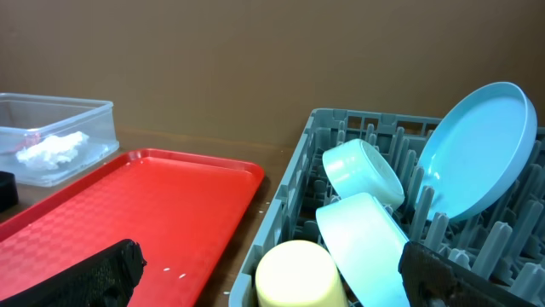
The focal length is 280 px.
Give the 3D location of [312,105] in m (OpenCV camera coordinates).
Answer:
(0.093, -0.102, 0.597)

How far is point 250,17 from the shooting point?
555mm

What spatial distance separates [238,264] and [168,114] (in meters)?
0.478

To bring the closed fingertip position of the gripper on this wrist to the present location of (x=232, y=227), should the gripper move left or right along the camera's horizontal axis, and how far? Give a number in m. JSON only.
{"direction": "left", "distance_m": 0.050}

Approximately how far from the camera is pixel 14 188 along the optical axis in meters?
0.416

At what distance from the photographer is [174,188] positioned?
469 mm

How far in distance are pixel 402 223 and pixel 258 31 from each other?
44.1 centimetres

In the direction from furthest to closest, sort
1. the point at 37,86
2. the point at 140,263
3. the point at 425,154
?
the point at 37,86 → the point at 425,154 → the point at 140,263

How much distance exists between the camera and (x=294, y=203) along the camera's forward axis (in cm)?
34.6

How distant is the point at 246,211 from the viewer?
421 millimetres

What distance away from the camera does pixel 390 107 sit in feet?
1.847

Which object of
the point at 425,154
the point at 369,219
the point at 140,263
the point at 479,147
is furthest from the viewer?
the point at 425,154

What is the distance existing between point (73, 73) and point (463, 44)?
881mm

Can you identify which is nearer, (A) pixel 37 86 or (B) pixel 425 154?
(B) pixel 425 154

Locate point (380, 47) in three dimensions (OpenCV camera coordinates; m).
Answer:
(0.211, -0.201, 0.526)

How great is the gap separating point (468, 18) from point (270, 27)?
0.356m

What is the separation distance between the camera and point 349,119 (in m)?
0.573

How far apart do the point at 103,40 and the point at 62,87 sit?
19.9cm

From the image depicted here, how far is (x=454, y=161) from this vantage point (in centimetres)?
39.0

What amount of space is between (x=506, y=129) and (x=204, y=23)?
54.5cm

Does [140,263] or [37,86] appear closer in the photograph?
[140,263]

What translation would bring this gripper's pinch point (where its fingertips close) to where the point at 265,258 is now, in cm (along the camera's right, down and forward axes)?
(-0.3, 4.3, 10.7)

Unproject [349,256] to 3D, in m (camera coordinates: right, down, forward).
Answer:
(0.056, 0.073, 0.194)

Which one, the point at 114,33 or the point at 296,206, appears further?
the point at 114,33

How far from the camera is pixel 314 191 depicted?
445 millimetres

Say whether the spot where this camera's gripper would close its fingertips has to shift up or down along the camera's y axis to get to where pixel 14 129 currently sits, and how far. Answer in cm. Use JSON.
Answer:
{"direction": "up", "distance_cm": 7.1}

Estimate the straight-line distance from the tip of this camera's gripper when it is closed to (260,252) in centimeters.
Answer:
13.3
